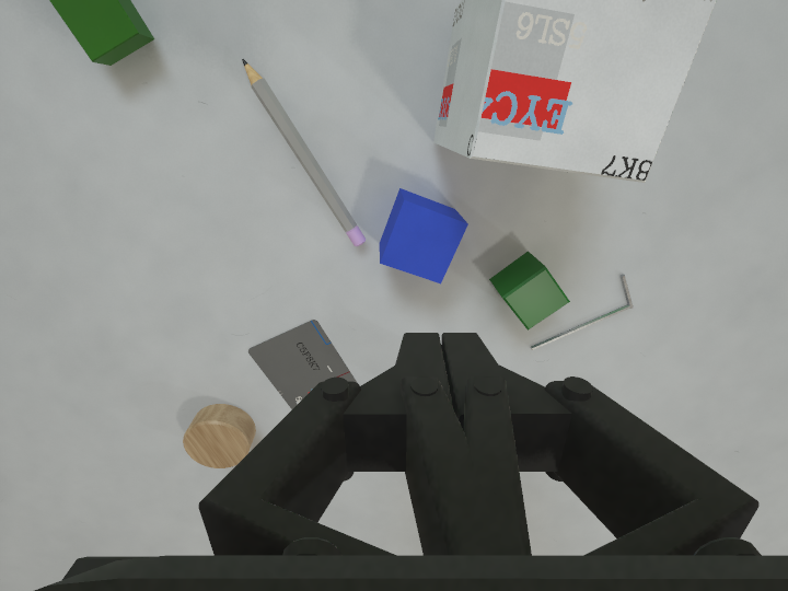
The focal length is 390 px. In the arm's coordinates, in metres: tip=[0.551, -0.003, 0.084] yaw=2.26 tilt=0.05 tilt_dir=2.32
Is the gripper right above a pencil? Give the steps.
Pencil: at (303, 154)
Spot straight below the gripper: (403, 226)
Offset right in the picture ≈ -0.052 m
Offset up in the picture ≈ 0.033 m
Picture right, in the arm's axes = (cos(yaw), sin(yaw)) = (cos(2.26), sin(2.26)) = (-0.636, 0.772)
Picture up, in the arm's axes = (-sin(yaw), cos(yaw)) = (-0.772, -0.636)
Move = offset right · picture right + offset up · picture up = -0.052 · (-0.636, 0.772) + 0.033 · (-0.772, -0.636) = (0.008, -0.061) m
Target = tip + move = (0.551, -0.003) + (0.008, -0.061) = (0.559, -0.064) m
Length of the move = √(0.008² + (-0.061)²) = 0.062 m
Lined up (within 0.02 m)? 0.062 ≥ 0.02, so no
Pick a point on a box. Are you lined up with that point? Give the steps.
Box: at (567, 81)
Spot straight below the gripper: (403, 226)
Offset right in the picture ≈ 0.048 m
Offset up in the picture ≈ 0.060 m
Picture right, in the arm's axes = (cos(yaw), sin(yaw)) = (cos(2.26), sin(2.26)) = (-0.636, 0.772)
Picture up, in the arm's axes = (-sin(yaw), cos(yaw)) = (-0.772, -0.636)
Move = offset right · picture right + offset up · picture up = 0.048 · (-0.636, 0.772) + 0.060 · (-0.772, -0.636) = (-0.077, -0.001) m
Target = tip + move = (0.551, -0.003) + (-0.077, -0.001) = (0.474, -0.004) m
Length of the move = √((-0.077)² + (-0.001)²) = 0.077 m
Lined up (within 0.02 m)? 0.077 ≥ 0.02, so no
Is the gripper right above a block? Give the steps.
Block: at (420, 236)
Spot straight below the gripper: (403, 226)
Offset right in the picture ≈ 0.008 m
Offset up in the picture ≈ -0.006 m
Picture right, in the arm's axes = (cos(yaw), sin(yaw)) = (cos(2.26), sin(2.26)) = (-0.636, 0.772)
Picture up, in the arm's axes = (-sin(yaw), cos(yaw)) = (-0.772, -0.636)
Move = offset right · picture right + offset up · picture up = 0.008 · (-0.636, 0.772) + (-0.006) · (-0.772, -0.636) = (0.000, 0.010) m
Target = tip + move = (0.551, -0.003) + (0.000, 0.010) = (0.551, 0.007) m
Length of the move = √(0.000² + 0.010²) = 0.010 m
Lined up (within 0.02 m)? 0.010 < 0.02, so yes
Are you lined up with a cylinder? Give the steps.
Cylinder: at (219, 436)
Spot straight below the gripper: (403, 226)
Offset right in the picture ≈ -0.126 m
Offset up in the picture ≈ -0.150 m
Picture right, in the arm's axes = (cos(yaw), sin(yaw)) = (cos(2.26), sin(2.26)) = (-0.636, 0.772)
Picture up, in the arm's axes = (-sin(yaw), cos(yaw)) = (-0.772, -0.636)
Move = offset right · picture right + offset up · picture up = -0.126 · (-0.636, 0.772) + (-0.150) · (-0.772, -0.636) = (0.196, -0.002) m
Target = tip + move = (0.551, -0.003) + (0.196, -0.002) = (0.747, -0.005) m
Length of the move = √(0.196² + (-0.002)²) = 0.196 m
Lined up (within 0.02 m)? 0.196 ≥ 0.02, so no
